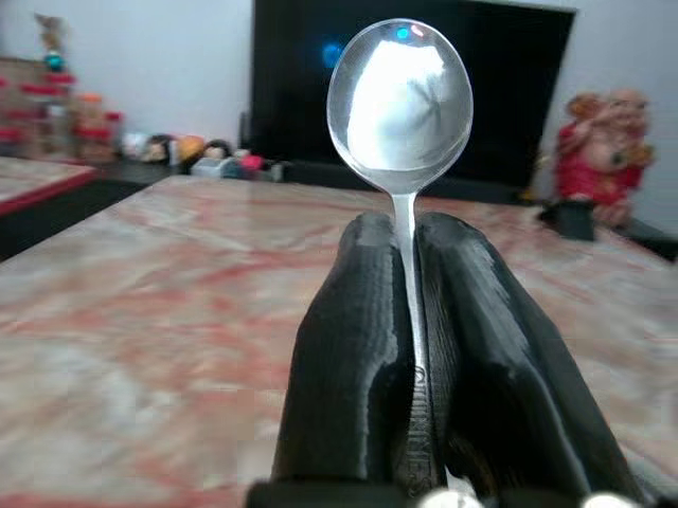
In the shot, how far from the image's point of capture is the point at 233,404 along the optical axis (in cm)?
29.5

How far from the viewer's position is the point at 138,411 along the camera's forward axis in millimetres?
283

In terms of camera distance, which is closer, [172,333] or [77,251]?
[172,333]

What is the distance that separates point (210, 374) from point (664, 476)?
1.030ft

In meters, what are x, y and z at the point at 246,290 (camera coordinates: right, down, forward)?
(-0.095, 0.048, 0.452)

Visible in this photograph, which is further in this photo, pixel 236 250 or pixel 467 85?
pixel 236 250

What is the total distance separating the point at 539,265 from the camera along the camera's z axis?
59.6cm

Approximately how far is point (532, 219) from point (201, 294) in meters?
0.667

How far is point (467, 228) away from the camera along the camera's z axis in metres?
0.088

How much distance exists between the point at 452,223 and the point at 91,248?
54.0cm

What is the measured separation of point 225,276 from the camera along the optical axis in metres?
0.477

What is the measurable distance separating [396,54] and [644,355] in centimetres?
42.9

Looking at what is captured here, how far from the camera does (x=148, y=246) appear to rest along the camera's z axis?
0.542 metres

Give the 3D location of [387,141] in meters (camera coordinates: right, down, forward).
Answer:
(0.014, -0.028, 0.115)

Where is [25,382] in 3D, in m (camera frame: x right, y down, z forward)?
(-0.219, 0.097, 0.299)

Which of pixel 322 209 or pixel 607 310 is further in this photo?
pixel 322 209

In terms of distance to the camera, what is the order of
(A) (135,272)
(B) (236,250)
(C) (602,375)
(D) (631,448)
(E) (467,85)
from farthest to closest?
(B) (236,250) → (A) (135,272) → (C) (602,375) → (D) (631,448) → (E) (467,85)

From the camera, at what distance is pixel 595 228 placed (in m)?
0.748

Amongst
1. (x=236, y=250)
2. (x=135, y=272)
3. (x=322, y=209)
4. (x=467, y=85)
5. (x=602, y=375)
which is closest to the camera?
(x=467, y=85)

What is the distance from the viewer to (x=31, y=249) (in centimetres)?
50.5

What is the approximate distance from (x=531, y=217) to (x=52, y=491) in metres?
0.848

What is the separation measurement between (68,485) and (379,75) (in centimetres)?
26.2

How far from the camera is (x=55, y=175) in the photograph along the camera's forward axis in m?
0.848
